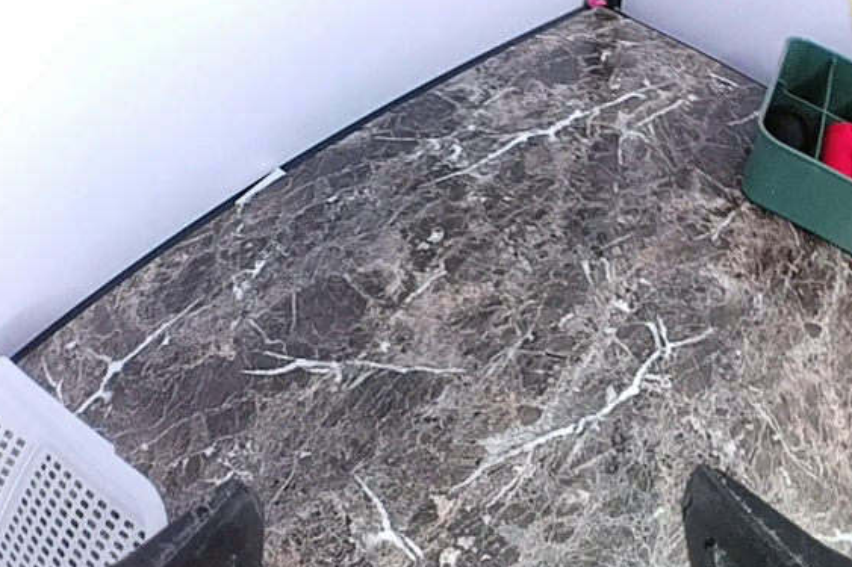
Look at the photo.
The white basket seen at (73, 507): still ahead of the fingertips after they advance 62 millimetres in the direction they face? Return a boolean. True
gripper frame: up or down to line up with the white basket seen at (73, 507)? Down
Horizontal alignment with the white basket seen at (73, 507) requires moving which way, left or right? left
